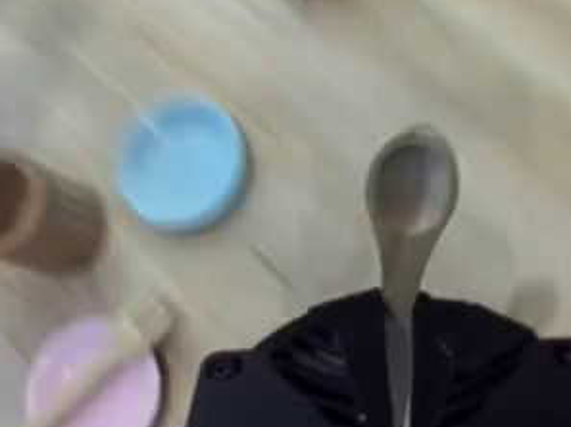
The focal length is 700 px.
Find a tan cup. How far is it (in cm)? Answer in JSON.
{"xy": [27, 212], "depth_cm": 37.1}
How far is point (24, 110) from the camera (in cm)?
45.4
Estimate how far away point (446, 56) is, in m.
0.417
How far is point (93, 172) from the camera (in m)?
0.436
